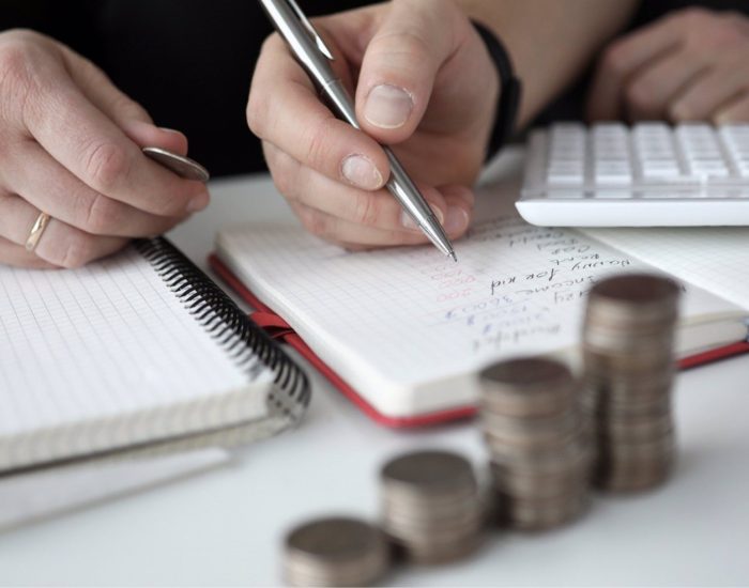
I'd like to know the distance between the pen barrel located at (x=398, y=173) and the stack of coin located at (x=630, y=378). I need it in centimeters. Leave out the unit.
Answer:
14.7
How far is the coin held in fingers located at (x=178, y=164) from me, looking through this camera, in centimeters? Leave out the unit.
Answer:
45.3
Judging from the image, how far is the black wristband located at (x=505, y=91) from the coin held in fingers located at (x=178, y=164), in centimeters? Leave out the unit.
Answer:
15.7
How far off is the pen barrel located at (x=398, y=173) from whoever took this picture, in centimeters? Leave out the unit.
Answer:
43.6
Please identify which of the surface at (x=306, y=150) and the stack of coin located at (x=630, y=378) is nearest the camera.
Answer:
stack of coin located at (x=630, y=378)
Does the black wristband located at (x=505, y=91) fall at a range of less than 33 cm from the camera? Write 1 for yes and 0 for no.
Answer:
0
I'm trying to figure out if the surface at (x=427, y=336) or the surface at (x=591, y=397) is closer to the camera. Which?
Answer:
surface at (x=591, y=397)
